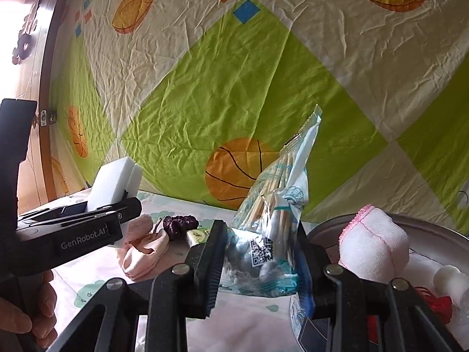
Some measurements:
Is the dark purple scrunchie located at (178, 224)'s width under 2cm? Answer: No
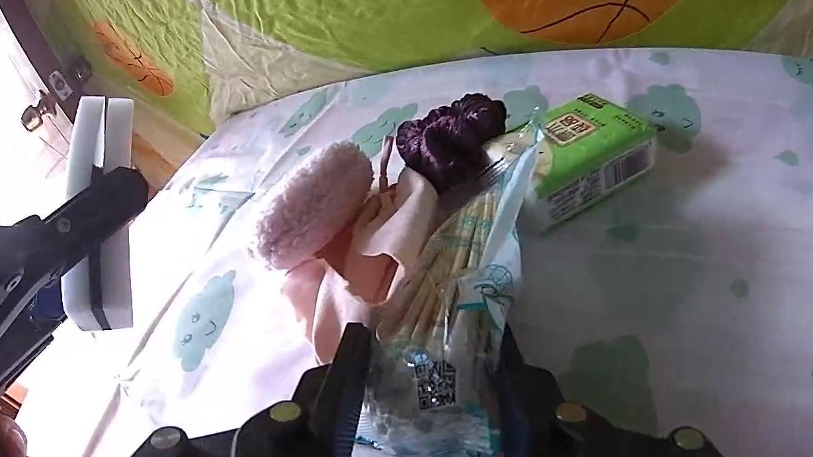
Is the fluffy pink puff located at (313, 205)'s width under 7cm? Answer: Yes
